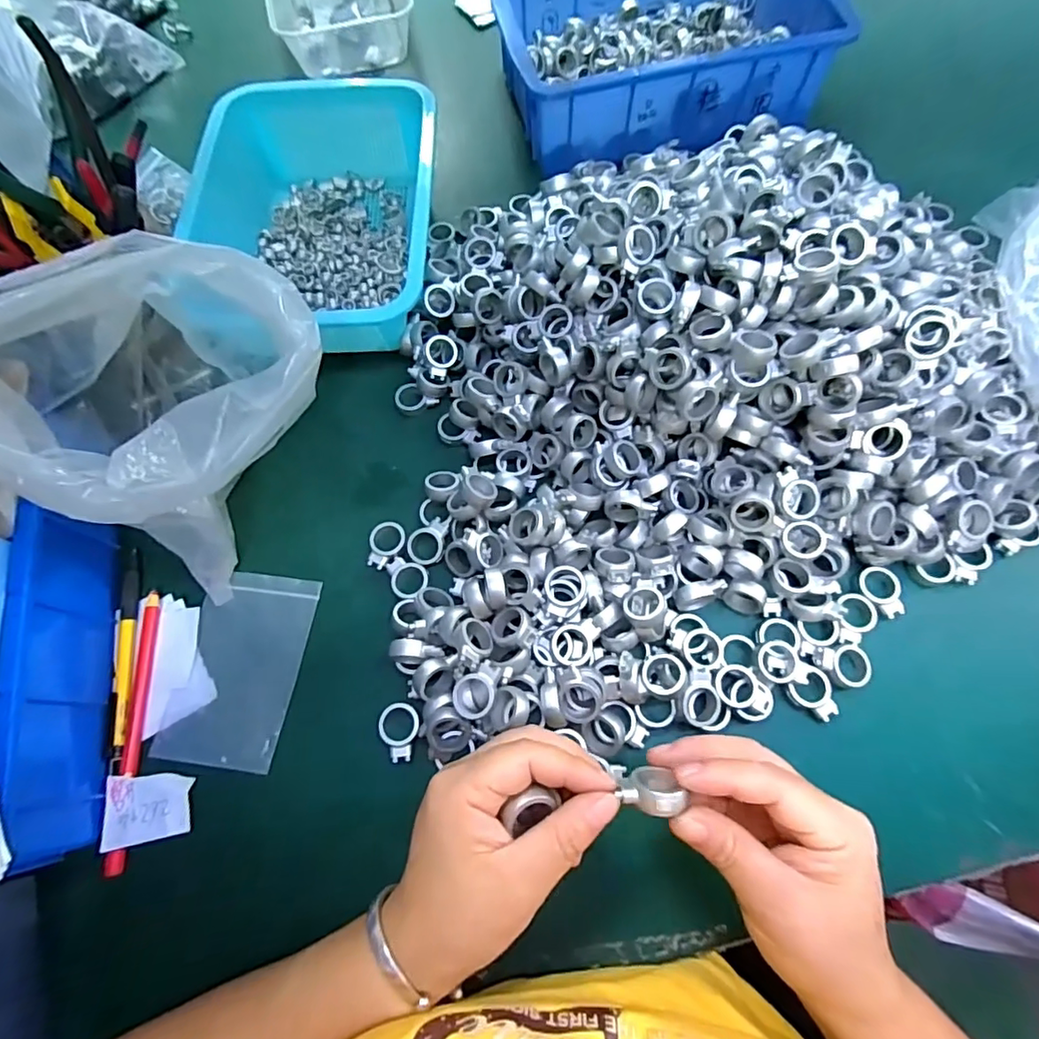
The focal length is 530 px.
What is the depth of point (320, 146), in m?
0.414
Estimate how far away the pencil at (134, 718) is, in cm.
34.4
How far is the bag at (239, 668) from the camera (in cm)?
36.1
